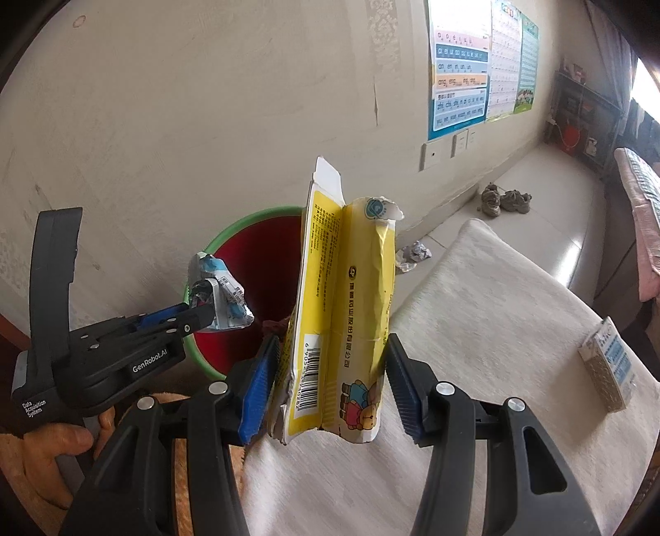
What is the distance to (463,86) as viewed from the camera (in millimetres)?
513

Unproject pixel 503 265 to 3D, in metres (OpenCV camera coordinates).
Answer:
(0.219, -0.016, 0.266)

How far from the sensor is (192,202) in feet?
1.15

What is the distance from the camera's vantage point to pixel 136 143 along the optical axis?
0.766ft

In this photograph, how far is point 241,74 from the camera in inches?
10.18

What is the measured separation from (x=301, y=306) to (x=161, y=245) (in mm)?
382

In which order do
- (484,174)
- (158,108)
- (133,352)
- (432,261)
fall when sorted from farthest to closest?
1. (484,174)
2. (432,261)
3. (158,108)
4. (133,352)

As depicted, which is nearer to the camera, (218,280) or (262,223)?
(218,280)

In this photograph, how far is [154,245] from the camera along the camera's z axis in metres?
0.35

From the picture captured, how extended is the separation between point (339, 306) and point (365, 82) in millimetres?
475

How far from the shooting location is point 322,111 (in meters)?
0.38

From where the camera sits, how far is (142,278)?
1.193 feet

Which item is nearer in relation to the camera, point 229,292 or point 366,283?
point 366,283

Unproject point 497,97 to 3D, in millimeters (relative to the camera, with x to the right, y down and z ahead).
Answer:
(663, -714, 643)

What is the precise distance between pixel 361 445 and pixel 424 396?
15.9 cm

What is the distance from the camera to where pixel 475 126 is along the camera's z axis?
0.68 meters

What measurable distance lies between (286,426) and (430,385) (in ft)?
0.19
